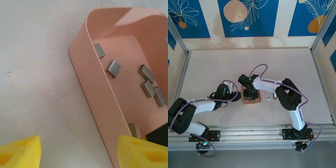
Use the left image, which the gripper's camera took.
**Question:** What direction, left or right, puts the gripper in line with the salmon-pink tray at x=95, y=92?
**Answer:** Right.

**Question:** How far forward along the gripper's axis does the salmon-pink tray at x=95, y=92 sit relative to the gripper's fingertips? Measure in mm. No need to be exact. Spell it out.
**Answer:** Forty millimetres.

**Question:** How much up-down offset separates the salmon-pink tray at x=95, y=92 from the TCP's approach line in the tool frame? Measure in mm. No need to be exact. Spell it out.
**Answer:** Sixteen millimetres up.

